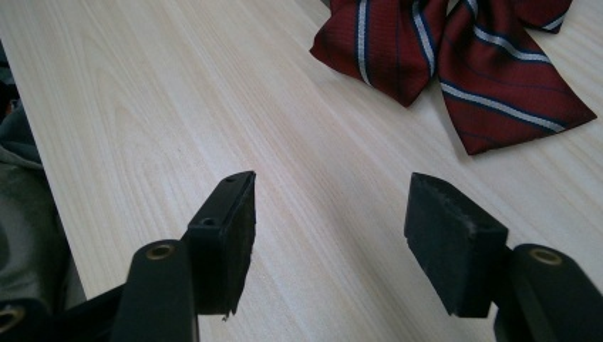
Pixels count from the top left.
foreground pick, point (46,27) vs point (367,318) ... point (367,318)
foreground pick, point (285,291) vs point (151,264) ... point (151,264)
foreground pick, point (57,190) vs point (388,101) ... point (388,101)
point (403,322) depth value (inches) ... 6
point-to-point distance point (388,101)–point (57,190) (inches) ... 9
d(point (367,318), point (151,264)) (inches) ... 5
